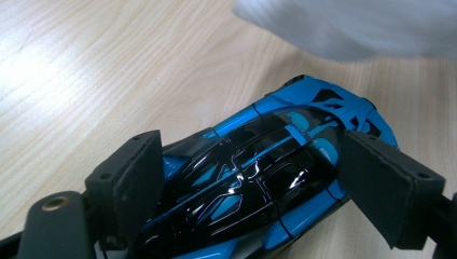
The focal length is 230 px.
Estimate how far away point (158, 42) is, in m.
0.19
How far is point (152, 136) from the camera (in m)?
0.08
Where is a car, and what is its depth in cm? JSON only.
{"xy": [252, 189], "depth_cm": 8.8}
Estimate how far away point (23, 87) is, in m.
0.17
